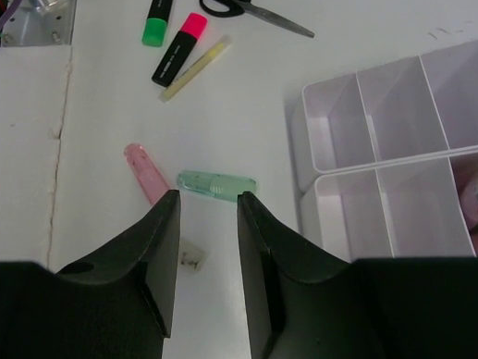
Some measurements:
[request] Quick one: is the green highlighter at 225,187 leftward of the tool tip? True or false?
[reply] false
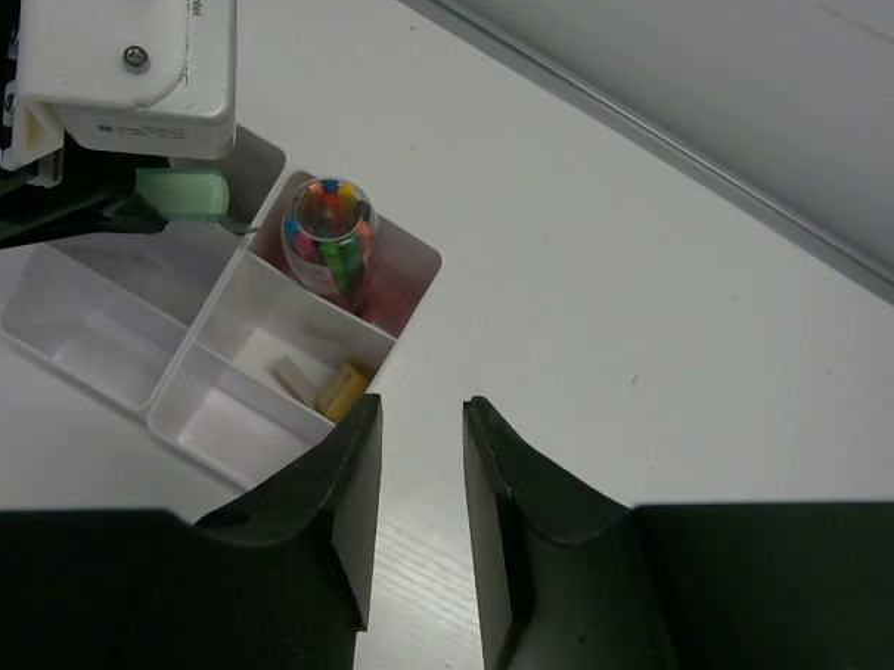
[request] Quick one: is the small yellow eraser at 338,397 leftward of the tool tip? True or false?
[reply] true
